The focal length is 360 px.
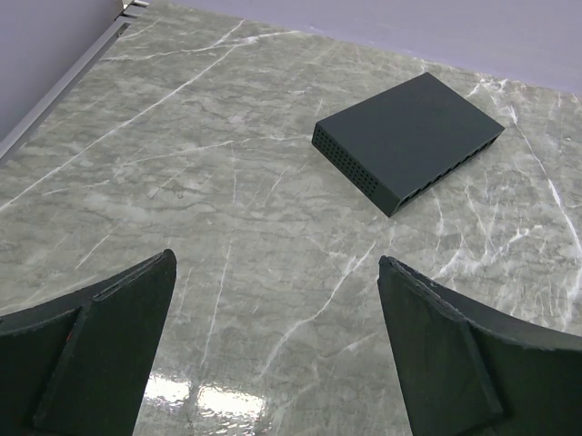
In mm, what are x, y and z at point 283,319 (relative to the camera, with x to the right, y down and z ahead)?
(-4, 65, 232)

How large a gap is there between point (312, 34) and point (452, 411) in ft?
1.462

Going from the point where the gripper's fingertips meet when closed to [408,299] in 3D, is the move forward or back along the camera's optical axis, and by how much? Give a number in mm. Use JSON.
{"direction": "back", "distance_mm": 36}

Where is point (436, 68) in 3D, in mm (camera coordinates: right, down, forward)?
(178, -184, 429)

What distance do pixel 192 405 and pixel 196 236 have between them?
11.1 centimetres

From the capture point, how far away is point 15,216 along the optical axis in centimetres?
24.8

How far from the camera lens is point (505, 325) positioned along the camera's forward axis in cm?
7.9

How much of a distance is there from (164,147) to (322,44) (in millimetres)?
242

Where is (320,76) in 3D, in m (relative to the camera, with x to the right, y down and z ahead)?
(0.034, -0.157, 0.388)

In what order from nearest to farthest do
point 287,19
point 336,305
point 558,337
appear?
point 558,337 < point 336,305 < point 287,19

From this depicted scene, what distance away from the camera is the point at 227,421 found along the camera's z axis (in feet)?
0.642

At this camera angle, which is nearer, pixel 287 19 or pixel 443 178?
pixel 443 178

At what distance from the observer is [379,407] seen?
210mm

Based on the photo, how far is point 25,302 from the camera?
217 millimetres

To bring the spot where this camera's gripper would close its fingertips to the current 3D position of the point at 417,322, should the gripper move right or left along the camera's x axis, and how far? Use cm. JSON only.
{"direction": "right", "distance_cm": 4.4}

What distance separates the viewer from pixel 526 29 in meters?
0.398

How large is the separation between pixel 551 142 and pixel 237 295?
1.214ft

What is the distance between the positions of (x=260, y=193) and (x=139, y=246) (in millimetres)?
99

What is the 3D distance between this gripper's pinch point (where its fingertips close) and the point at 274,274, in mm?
102

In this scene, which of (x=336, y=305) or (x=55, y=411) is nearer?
(x=55, y=411)

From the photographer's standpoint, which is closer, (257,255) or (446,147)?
(257,255)

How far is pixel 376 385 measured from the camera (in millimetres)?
216

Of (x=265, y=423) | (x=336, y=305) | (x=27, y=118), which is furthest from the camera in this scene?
(x=27, y=118)

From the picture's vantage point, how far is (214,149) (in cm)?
30.8

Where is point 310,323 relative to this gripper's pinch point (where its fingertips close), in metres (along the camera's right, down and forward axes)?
(0.019, 0.050, 0.083)

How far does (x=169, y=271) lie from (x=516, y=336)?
0.119m

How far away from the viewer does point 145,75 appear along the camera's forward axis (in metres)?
0.352
